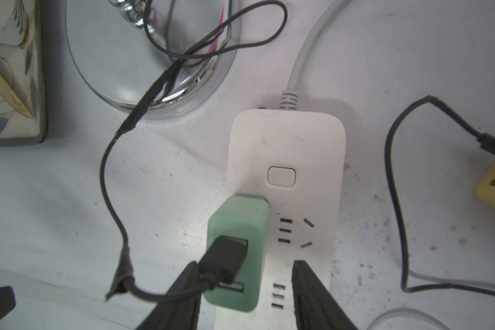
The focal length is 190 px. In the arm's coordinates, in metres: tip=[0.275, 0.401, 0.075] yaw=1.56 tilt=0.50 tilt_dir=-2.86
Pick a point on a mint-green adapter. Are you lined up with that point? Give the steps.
Mint-green adapter: at (236, 217)
Where the gripper would land: (251, 271)
Error right in the image ≈ -0.005 m
Error up in the image ≈ 0.029 m
Image right, in the arm's axes = (cos(yaw), sin(yaw)) = (cos(1.56), sin(1.56)) = (0.011, 1.000)
Image up, in the arm's axes = (-sin(yaw), cos(yaw)) = (-1.000, 0.011)
Move = error right * image right + error up * image up = -0.005 * (0.011, 1.000) + 0.029 * (-1.000, 0.011) = (-0.029, -0.005) m
Target = tip + move = (0.275, 0.401) + (-0.029, -0.005) = (0.246, 0.396) m
Distance to move = sqrt((-0.029)^2 + (-0.005)^2) = 0.029 m
Lined up (within 0.02 m)? 0.029 >= 0.02, so no
